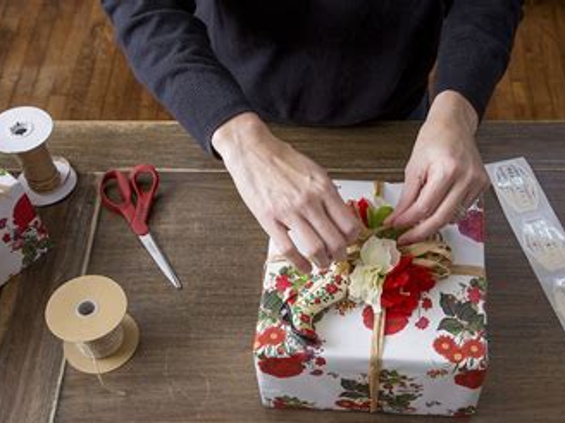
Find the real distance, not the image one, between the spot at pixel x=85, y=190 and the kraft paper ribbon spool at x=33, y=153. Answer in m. 0.10 meters
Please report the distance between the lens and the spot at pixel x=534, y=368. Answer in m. 1.35 meters
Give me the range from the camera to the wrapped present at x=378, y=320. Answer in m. 1.26 meters
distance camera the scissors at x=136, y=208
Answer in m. 1.47 meters
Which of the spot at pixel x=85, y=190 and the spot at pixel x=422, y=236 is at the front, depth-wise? the spot at pixel x=422, y=236
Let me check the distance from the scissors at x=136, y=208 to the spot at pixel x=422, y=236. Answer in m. 0.39 meters
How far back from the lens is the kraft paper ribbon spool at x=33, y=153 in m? 1.43 meters
